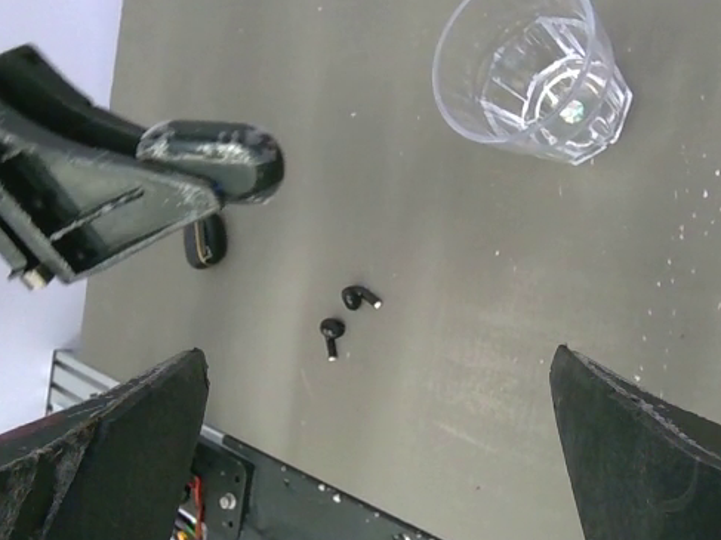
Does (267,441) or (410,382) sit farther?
(267,441)

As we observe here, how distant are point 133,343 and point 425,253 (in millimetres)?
390

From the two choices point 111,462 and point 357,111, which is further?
point 357,111

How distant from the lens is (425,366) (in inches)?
15.48

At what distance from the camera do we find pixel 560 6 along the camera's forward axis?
285mm

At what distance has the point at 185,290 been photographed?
1.921ft

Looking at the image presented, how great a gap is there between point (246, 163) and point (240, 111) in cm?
30.3

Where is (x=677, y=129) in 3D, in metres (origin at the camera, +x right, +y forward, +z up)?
(0.169, 0.301, 0.075)

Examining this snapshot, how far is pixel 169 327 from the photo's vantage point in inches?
23.63

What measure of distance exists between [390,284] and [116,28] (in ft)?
1.80

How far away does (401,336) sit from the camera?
0.41m

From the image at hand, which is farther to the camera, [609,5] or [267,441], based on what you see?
[267,441]

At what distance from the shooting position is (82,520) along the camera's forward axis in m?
0.09

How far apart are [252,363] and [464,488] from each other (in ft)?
0.74

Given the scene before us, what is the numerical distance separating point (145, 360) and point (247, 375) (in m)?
0.17

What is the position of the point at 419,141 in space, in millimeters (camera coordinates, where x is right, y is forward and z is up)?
(42, 412, 91)

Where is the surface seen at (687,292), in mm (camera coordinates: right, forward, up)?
(170, 291, -11)

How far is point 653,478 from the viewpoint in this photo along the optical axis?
91 mm

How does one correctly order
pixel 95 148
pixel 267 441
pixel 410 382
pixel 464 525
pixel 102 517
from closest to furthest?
pixel 102 517
pixel 95 148
pixel 464 525
pixel 410 382
pixel 267 441

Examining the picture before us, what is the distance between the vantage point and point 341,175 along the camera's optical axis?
0.46 meters

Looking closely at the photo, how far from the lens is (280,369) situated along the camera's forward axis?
48.6cm

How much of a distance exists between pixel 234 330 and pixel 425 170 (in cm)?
23.6

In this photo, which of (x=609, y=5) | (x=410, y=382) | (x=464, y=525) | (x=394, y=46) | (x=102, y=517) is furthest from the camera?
(x=394, y=46)
